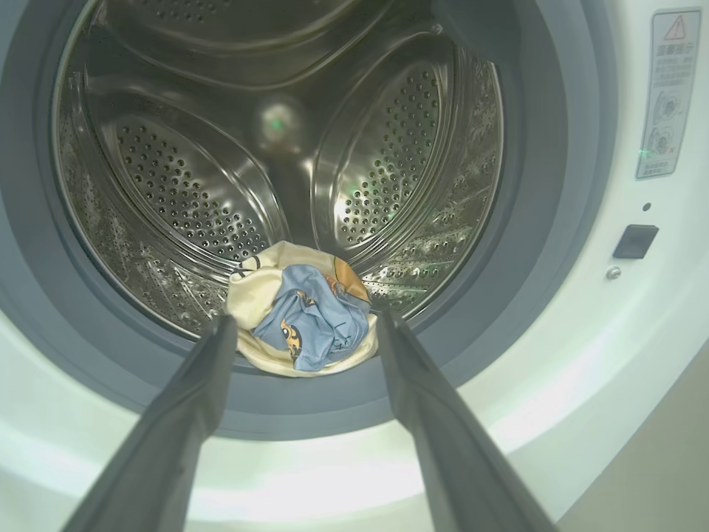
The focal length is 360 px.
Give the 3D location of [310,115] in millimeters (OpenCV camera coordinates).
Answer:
(-60, -206, 500)

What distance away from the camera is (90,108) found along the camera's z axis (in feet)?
1.431

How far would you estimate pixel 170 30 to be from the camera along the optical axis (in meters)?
0.419

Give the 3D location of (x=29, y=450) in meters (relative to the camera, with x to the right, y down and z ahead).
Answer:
(-0.218, 0.124, 0.209)

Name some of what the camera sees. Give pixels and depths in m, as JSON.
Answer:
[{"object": "drum", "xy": [176, 193], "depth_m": 0.512}, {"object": "gasket", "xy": [26, 281], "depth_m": 0.166}]

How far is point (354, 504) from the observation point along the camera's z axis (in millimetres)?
298

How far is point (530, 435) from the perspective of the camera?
0.290 meters

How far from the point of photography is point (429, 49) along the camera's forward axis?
0.497 m

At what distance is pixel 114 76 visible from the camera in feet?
1.399

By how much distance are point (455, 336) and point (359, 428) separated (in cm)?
10.3

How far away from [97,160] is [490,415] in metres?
0.555

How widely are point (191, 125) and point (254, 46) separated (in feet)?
0.426

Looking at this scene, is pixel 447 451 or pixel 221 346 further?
pixel 221 346

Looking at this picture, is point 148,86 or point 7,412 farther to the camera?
point 148,86

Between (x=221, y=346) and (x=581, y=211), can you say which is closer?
(x=221, y=346)

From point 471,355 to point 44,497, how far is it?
0.321 meters

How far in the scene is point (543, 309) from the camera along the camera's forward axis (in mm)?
250

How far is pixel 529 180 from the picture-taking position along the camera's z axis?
22.3 cm
